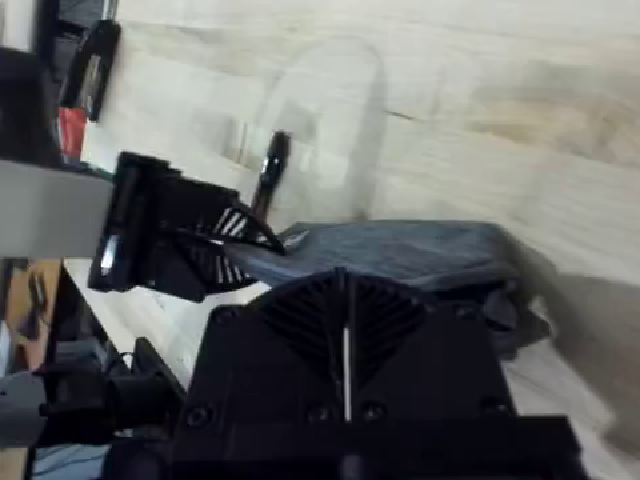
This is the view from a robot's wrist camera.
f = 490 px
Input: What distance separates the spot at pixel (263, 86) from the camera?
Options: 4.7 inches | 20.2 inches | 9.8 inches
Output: 20.2 inches
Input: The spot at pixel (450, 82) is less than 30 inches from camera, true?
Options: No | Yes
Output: Yes
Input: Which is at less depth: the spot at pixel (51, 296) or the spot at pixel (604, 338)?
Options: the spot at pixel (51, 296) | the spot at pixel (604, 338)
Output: the spot at pixel (604, 338)
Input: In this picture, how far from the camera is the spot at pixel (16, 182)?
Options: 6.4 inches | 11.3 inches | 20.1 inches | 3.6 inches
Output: 11.3 inches
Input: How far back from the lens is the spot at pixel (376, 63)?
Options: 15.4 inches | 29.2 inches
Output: 15.4 inches
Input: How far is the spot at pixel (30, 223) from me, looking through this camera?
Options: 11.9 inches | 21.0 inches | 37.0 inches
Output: 11.9 inches
